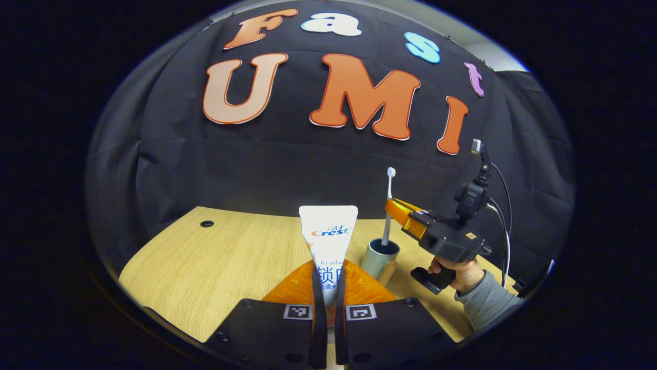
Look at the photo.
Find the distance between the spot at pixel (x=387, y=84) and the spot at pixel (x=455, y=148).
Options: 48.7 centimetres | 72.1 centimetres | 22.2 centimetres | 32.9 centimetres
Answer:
48.7 centimetres
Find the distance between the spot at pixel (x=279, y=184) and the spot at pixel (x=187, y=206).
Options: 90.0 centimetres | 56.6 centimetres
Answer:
56.6 centimetres
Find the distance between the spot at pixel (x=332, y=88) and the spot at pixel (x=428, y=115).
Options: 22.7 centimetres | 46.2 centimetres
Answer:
46.2 centimetres
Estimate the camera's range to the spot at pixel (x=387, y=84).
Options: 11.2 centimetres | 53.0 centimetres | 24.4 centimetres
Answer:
53.0 centimetres
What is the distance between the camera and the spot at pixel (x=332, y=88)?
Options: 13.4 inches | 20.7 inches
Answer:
20.7 inches
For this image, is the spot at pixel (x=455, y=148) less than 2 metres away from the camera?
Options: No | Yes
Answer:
Yes
